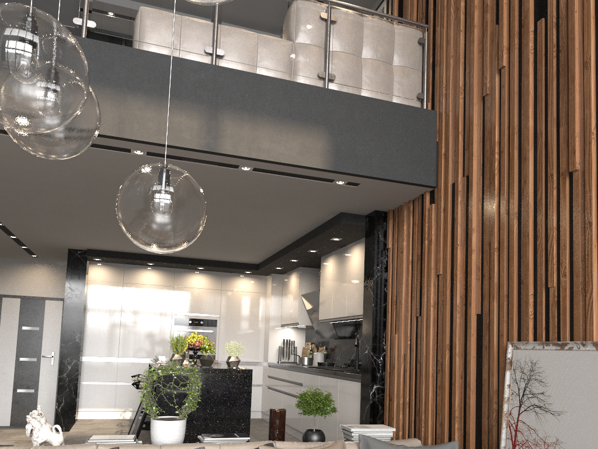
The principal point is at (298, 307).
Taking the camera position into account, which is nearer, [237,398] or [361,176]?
[361,176]

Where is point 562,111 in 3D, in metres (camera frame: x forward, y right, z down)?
(2.78, 1.43, -1.07)

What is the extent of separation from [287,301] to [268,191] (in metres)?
3.73

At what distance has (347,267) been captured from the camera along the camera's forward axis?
567 cm

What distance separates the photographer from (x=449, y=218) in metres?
3.73

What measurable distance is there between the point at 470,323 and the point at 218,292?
17.4 ft

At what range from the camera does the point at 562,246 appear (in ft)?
8.93

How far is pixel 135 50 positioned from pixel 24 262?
6.06m

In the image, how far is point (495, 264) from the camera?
321 cm

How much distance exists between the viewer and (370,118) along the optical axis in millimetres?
3786

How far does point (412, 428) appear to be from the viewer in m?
4.05

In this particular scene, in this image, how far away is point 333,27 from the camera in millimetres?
3831

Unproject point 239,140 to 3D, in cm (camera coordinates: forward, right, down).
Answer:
(346, -40, -113)

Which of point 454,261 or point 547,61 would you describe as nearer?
point 547,61

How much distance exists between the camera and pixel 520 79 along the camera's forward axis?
314 centimetres

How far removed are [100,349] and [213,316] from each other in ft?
5.68

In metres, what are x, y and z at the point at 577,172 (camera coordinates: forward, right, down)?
(2.66, 1.45, -0.70)

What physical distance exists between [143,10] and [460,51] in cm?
223

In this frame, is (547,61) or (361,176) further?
(361,176)

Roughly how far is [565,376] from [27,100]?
260cm

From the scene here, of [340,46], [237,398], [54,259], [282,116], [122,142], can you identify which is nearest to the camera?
[122,142]

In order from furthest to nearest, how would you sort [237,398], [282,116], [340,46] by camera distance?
[237,398] → [340,46] → [282,116]

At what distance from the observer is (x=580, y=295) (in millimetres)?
2596
